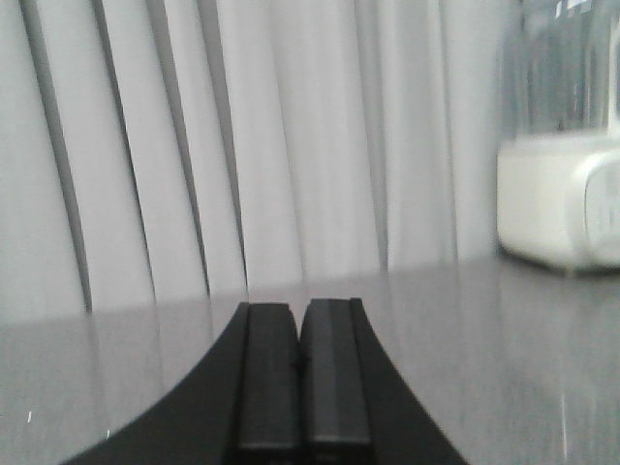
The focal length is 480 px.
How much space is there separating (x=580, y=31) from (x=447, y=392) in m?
0.54

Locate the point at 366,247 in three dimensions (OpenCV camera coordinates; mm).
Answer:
(112, 57, 793)

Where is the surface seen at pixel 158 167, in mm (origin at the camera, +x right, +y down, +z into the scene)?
(-210, -69, 720)

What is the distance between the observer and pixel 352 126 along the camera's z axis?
0.77 m

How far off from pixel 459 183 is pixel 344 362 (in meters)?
0.77

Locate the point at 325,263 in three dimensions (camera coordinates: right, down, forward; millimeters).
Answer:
(45, 83, 798)

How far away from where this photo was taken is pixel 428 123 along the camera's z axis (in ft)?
2.61

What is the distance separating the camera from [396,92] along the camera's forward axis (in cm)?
76.0

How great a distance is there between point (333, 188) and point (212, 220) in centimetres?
20.1

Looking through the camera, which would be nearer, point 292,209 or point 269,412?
point 269,412

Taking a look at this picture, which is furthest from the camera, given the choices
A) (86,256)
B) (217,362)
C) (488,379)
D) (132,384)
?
(86,256)

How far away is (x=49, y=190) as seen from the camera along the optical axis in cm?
71.7

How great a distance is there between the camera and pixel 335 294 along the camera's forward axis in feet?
2.35

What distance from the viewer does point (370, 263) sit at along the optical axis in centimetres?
79.6

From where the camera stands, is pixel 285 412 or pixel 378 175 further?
pixel 378 175

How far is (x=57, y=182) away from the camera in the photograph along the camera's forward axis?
721 millimetres

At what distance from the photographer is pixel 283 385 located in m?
0.08

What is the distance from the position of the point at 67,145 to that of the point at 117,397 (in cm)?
39.8

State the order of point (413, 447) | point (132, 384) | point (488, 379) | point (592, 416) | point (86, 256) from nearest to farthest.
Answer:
point (413, 447), point (592, 416), point (488, 379), point (132, 384), point (86, 256)

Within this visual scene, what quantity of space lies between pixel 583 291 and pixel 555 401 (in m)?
0.29

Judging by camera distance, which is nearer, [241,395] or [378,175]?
[241,395]

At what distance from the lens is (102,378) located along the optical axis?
0.51 meters

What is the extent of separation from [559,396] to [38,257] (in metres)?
0.69
